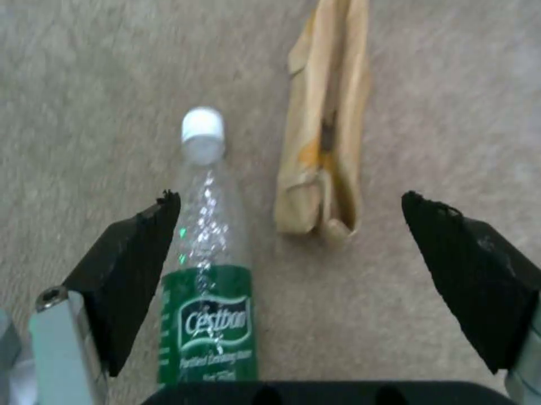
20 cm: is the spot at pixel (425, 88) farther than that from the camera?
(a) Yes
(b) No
a
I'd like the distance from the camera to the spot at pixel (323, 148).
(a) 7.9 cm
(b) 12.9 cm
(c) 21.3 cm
c
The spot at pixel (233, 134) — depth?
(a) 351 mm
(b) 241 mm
b
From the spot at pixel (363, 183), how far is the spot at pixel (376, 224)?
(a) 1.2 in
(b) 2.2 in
a
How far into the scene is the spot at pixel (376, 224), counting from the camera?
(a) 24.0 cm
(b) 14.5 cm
a
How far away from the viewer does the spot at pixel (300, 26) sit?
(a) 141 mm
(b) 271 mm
b
